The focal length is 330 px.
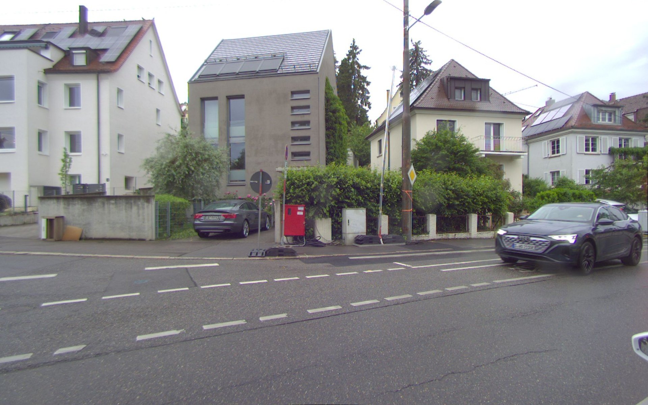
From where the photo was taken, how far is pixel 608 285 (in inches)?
255

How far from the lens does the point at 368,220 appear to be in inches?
485

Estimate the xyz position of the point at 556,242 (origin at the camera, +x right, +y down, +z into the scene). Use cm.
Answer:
(547, 85, 790)

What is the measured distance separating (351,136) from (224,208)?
105 feet

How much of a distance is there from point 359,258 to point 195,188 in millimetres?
9525

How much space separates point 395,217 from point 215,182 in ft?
28.8

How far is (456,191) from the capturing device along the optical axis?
1422cm

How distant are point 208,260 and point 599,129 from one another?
38.2m

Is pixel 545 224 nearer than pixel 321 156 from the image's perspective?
Yes

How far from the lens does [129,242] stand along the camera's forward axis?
10.5 m

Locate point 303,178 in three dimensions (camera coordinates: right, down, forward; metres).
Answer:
(-0.79, -0.87, 11.41)

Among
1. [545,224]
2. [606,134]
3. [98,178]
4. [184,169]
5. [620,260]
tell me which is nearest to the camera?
[545,224]

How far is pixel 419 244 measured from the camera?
1142 centimetres

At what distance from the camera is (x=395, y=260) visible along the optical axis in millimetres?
8620

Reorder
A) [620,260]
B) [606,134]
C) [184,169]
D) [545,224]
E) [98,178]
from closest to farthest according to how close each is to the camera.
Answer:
1. [545,224]
2. [620,260]
3. [184,169]
4. [98,178]
5. [606,134]

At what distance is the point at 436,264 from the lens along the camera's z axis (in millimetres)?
7994

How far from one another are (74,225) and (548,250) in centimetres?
1470

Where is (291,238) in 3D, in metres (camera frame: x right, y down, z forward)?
(-1.20, 1.09, 11.27)

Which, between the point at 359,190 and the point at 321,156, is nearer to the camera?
the point at 359,190

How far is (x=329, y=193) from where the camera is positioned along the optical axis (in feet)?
37.9

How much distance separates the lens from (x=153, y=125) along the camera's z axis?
27.2 meters

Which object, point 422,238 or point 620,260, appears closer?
point 620,260

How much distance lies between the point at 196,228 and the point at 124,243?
2.30 meters
